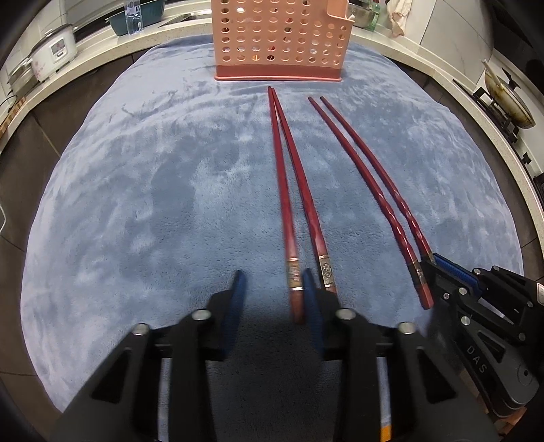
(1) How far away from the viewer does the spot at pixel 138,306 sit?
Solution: About 10.2 cm from the camera.
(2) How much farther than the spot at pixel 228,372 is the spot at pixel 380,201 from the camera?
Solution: I'd say 5.7 cm.
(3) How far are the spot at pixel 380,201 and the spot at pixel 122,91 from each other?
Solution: Somewhere around 39.5 cm.
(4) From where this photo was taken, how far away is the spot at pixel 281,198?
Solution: Depth: 14.4 cm.
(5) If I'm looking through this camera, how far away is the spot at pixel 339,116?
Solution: 19.5 cm from the camera.
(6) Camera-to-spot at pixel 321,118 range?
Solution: Roughly 19.4 cm.
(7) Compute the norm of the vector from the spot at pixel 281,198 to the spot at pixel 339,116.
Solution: Somewhere around 12.6 cm.
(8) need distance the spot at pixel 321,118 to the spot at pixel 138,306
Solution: My estimate is 22.8 cm.
